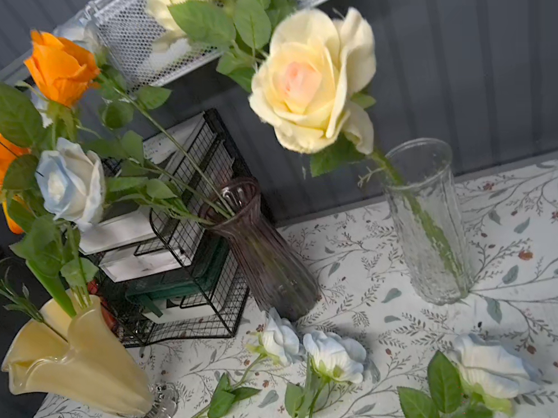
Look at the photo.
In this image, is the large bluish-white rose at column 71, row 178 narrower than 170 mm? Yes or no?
yes

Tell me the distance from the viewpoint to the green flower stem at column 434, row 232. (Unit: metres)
The camera is 0.426 m from the green flower stem at column 434, row 232.

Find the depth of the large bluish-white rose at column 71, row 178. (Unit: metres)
The camera is 0.359 m from the large bluish-white rose at column 71, row 178.

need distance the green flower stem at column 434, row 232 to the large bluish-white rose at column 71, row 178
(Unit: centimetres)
Straight line: 38.4 cm.

